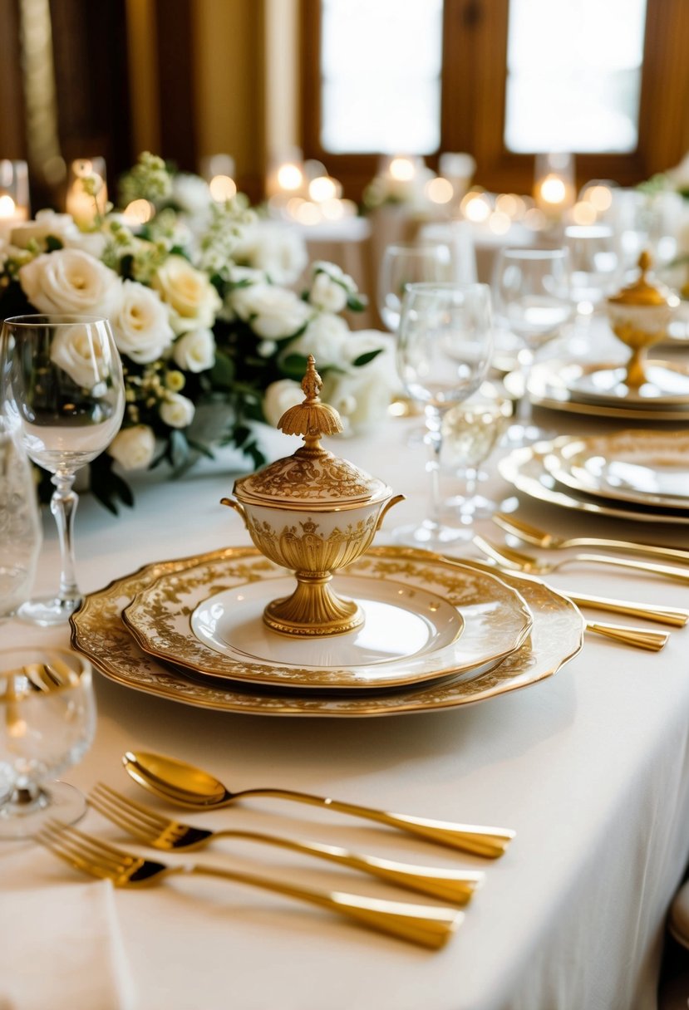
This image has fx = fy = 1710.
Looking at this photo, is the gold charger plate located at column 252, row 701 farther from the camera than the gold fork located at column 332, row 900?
Yes
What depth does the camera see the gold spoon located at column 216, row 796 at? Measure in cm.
Its depth is about 89.6 centimetres.
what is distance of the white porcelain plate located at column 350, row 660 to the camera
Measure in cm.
Depth: 101.5 centimetres.
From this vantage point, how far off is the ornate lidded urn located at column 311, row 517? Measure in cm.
Maybe 102.5 centimetres.
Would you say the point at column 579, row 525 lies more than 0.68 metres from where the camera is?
Yes
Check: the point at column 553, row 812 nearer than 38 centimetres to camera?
No
